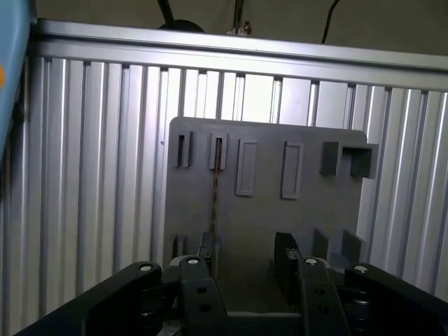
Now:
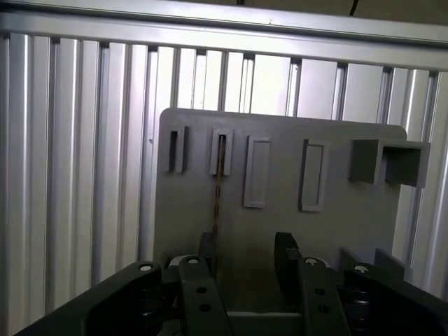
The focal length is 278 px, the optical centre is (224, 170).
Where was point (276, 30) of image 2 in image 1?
[263, 54]
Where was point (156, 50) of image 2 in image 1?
[166, 71]
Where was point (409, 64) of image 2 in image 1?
[369, 82]
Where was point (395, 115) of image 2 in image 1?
[358, 122]
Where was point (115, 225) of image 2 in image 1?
[133, 211]
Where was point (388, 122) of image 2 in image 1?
[353, 128]
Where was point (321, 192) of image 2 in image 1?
[298, 183]
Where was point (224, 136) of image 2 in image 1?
[220, 139]
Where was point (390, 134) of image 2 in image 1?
[350, 137]
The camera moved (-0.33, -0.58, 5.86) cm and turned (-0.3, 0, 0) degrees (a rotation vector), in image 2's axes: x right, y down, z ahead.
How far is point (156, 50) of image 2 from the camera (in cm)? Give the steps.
Same point in image 1: (166, 71)
Lens distortion: small
Without the rotation = (166, 71) rotated by (0.3, 0, 0) degrees = (166, 69)
Disparity in y = 69 - 50 = 19 px
Pixels from centre = 69 - 170 = -101 px
Depth = (focal length * move down - pixels from centre * move ahead) / disparity = (278 * (-0.58) - (-101) * 5.86) / 19 = (-161.24 - (-591.86)) / 19 = 430.62 / 19 = 22.7 cm
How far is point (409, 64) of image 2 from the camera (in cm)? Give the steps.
Same point in image 1: (369, 82)
Lens distortion: small
Without the rotation = (369, 82) rotated by (0.3, 0, 0) degrees = (369, 80)
Disparity in x = 369 - 409 = -40 px
Pixels from centre = 369 - 224 = 145 px
Depth = (focal length * move right - pixels from centre * move ahead) / disparity = (278 * (-0.33) - 145 * 5.86) / (-40) = (-91.74 - 849.7) / (-40) = -941.44 / (-40) = 23.5 cm
